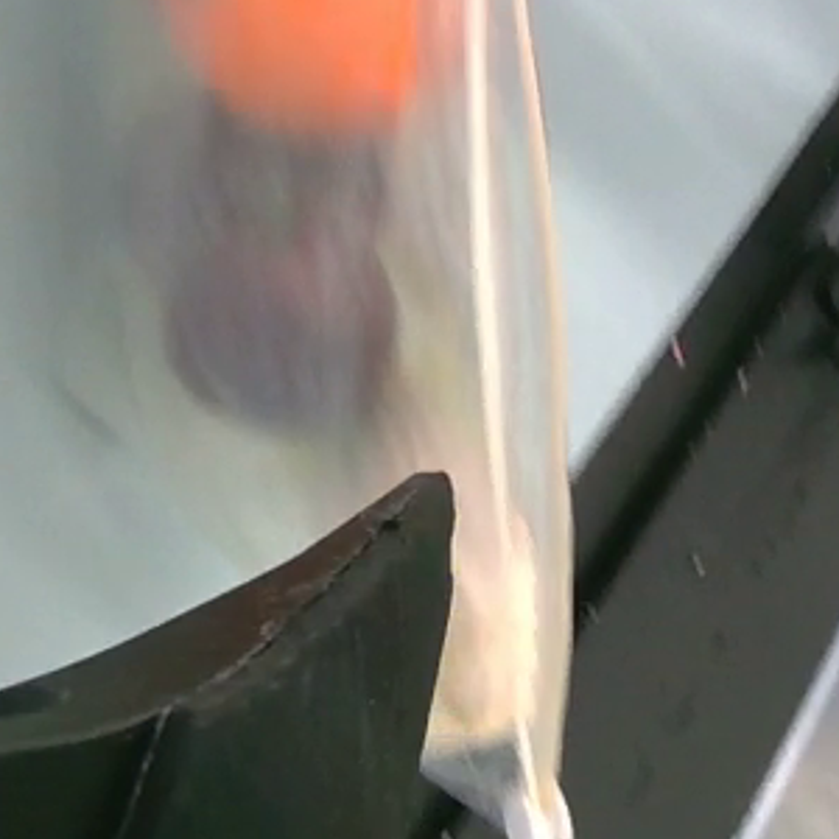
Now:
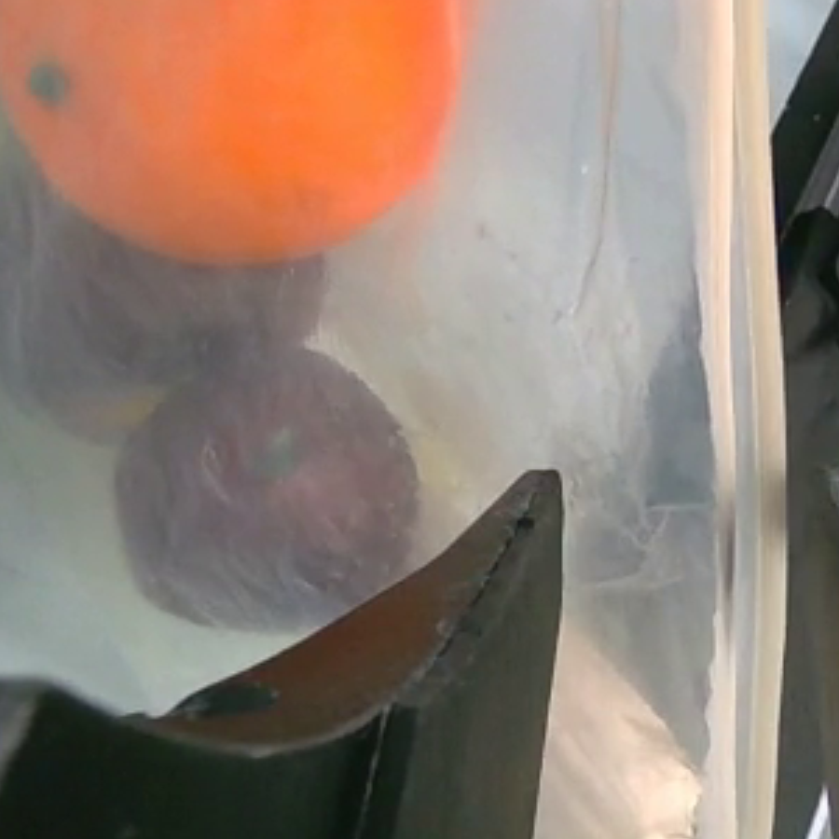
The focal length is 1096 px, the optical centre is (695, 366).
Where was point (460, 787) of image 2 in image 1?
on the gripper
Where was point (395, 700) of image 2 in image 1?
on the gripper
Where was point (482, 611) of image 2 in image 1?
on the gripper
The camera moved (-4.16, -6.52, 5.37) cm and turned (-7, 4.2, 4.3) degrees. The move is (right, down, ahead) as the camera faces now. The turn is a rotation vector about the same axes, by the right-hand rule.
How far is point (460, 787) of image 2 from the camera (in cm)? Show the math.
Same point in image 1: it moves with the camera, so can't triangulate
Depth by eye ~ 8.2 cm
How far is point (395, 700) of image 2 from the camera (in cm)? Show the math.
Same point in image 1: it moves with the camera, so can't triangulate
Depth by eye ~ 7.4 cm
